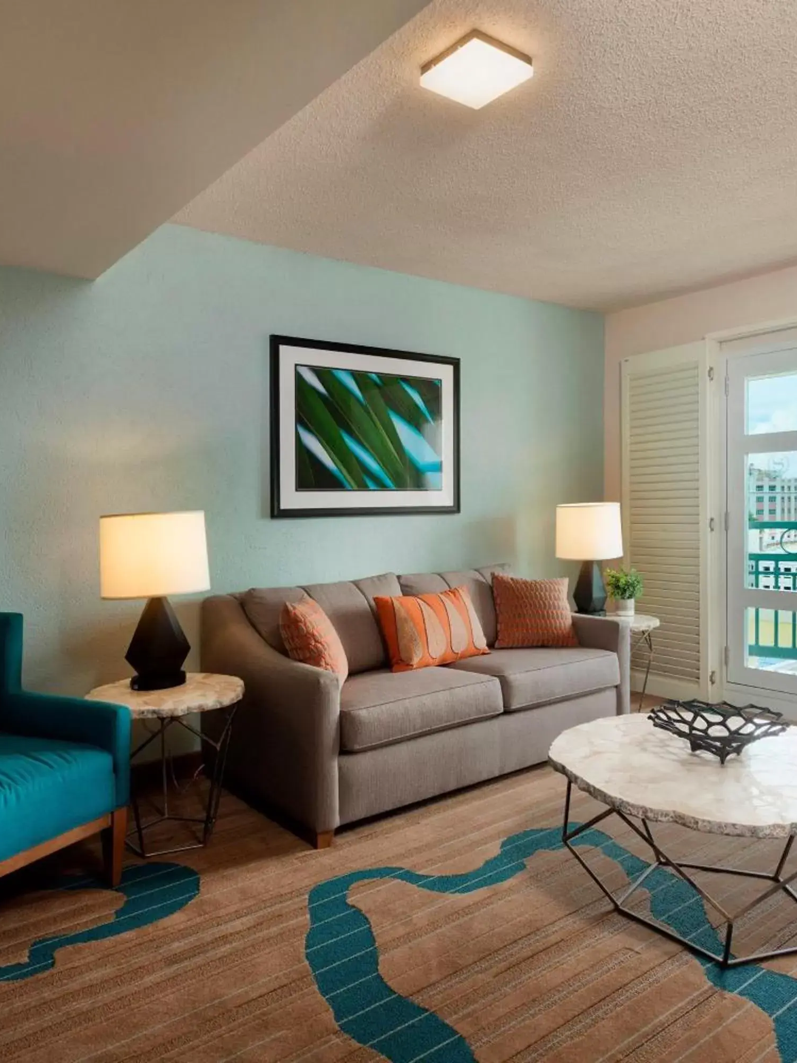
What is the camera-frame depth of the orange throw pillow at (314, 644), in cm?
298.8
